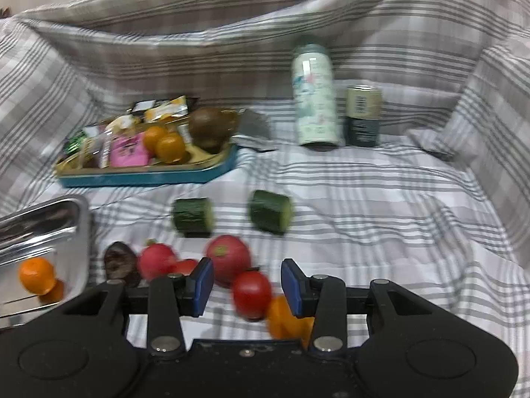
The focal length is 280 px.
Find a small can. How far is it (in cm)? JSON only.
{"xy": [362, 116], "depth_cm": 37.7}
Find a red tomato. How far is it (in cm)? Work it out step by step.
Location: (253, 295)
Opposite edges: (232, 303), (272, 289)
Size in the image = sqrt((272 - 232)^2 + (303 - 289)^2) = 42 px
Physical size ≈ 3.1 cm
Depth = focal length * physical size / size in the image = 280 * 3.1 / 42 = 20.7 cm
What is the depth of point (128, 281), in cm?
21.9
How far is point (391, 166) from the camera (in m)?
0.330
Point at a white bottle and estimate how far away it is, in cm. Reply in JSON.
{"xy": [314, 98], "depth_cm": 38.0}
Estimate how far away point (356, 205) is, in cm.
29.4
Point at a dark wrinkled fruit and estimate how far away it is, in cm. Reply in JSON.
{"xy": [119, 261], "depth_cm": 22.1}
